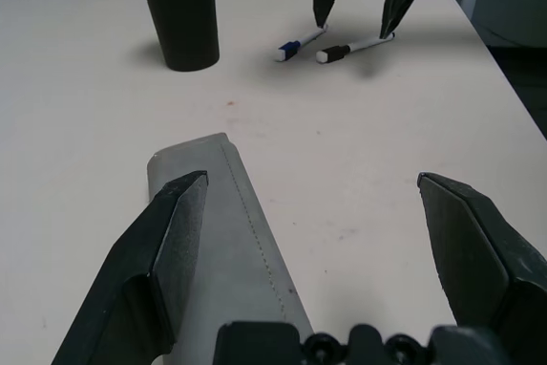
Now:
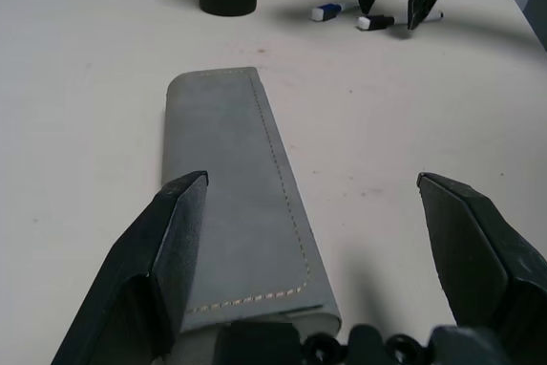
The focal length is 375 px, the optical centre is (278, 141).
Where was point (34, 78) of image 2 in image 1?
[18, 172]
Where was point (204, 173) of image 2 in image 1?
on the gripper
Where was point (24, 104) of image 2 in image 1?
[12, 202]
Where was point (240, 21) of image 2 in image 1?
[206, 73]
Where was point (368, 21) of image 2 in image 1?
[325, 54]
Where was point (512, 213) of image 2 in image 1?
hidden
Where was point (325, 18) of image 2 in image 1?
[287, 57]
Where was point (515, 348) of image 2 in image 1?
on the gripper
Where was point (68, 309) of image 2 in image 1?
out of view
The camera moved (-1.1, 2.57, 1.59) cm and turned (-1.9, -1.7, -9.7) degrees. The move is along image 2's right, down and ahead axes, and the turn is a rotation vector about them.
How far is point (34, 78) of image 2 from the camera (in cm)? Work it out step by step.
Same point in image 1: (18, 172)
Lens distortion: small
Without the rotation = (18, 172) rotated by (1.9, 1.7, 9.7) degrees = (34, 117)
Shift in y = 117 - 78 = 39 px
Pixels from centre = 117 - 141 = -24 px
Depth = (focal length * move down - pixels from centre * move ahead) / shift = (375 * 2.57 - (-24) * 1.59) / 39 = (963.75 - (-38.16)) / 39 = 1001.91 / 39 = 25.7 cm
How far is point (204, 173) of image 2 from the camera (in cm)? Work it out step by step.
Same point in image 1: it moves with the camera, so can't triangulate
Depth by eye: about 11.9 cm
